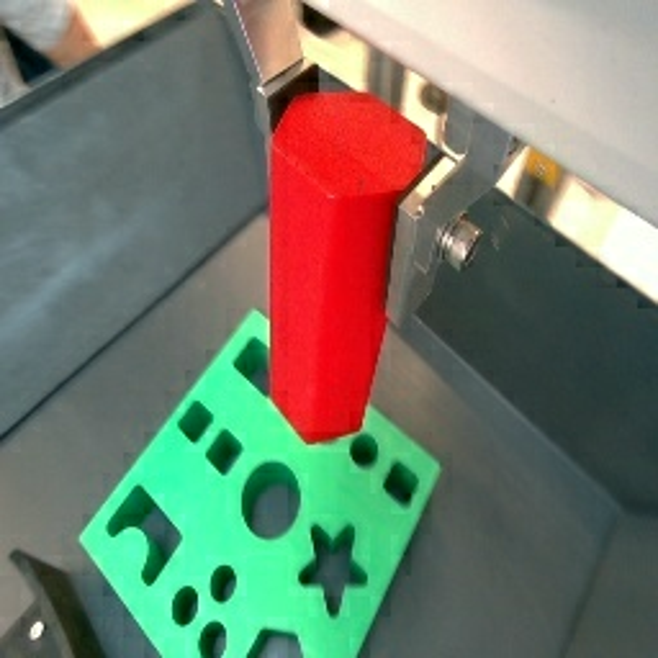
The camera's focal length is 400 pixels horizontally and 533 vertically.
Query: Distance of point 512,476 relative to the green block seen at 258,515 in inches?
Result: 10.3in.
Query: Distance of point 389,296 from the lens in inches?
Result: 5.3in.
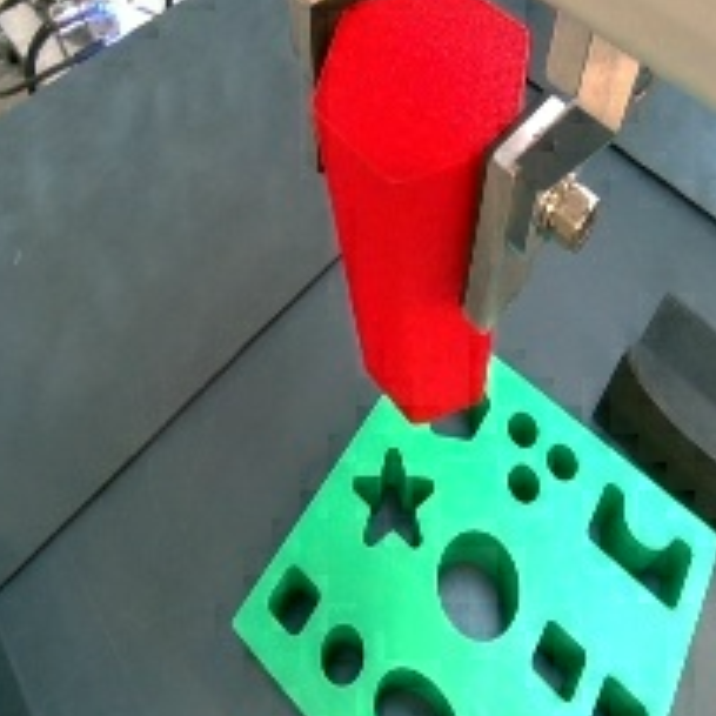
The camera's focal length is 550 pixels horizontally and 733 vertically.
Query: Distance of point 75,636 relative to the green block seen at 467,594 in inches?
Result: 10.8in.
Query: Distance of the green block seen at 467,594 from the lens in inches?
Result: 15.4in.
